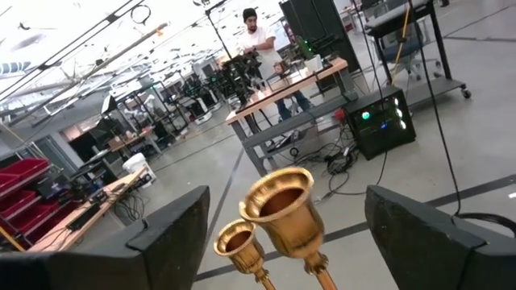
Give me the side offset to the gold candlestick near column 237, row 246, measured from the fingertips. Report lengths in centimeters. 2.6 left
Guess how far the gold candlestick near column 237, row 246 is from the lens. Report lengths in centimeters. 17.9
